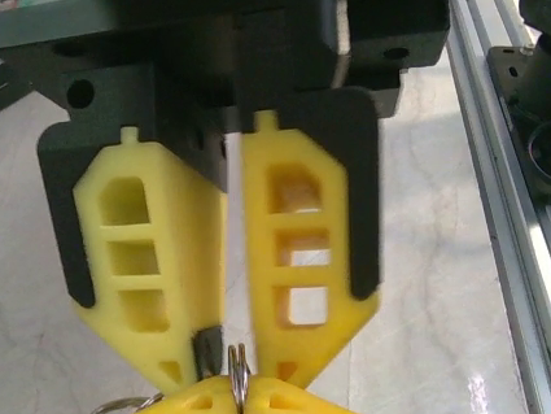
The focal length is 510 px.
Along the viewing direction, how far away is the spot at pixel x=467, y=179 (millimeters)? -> Seen from the camera, the spot at pixel x=467, y=179 lies at a depth of 392 mm.
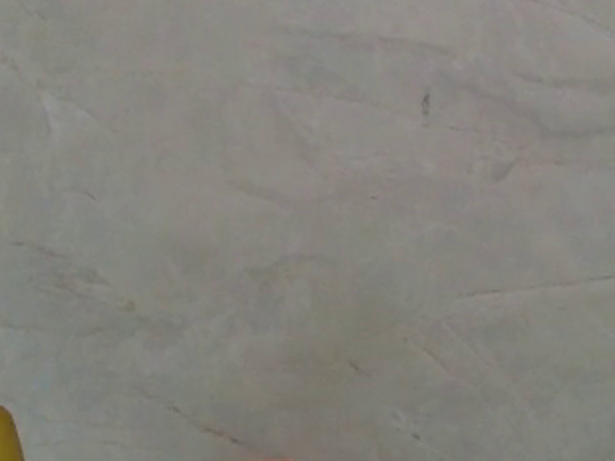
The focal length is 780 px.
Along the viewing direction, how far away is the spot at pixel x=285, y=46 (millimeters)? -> Seen from the camera, the spot at pixel x=285, y=46 lies at a depth of 321 mm.
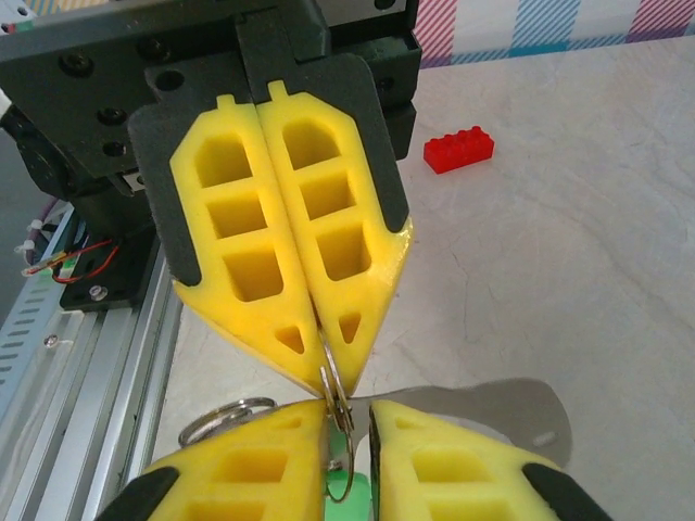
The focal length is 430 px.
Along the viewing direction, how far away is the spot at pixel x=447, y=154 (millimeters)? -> Seen from the camera, the spot at pixel x=447, y=154 lies at a depth of 422 mm.
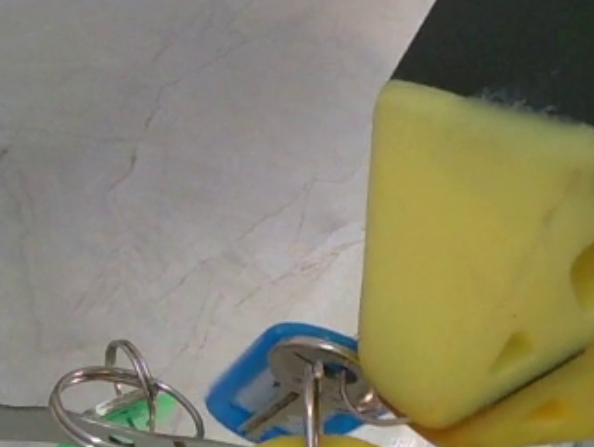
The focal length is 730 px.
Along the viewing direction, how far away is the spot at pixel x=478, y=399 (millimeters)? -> Seen from the camera, the spot at pixel x=478, y=399 lies at a depth of 81 mm.
